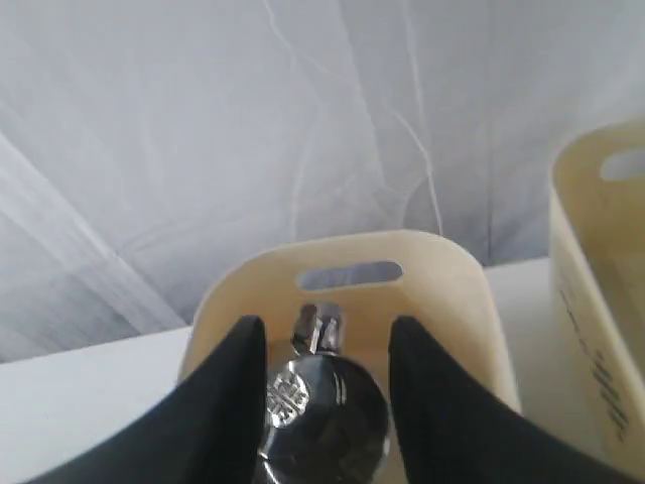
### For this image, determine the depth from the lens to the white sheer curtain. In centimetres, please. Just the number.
41

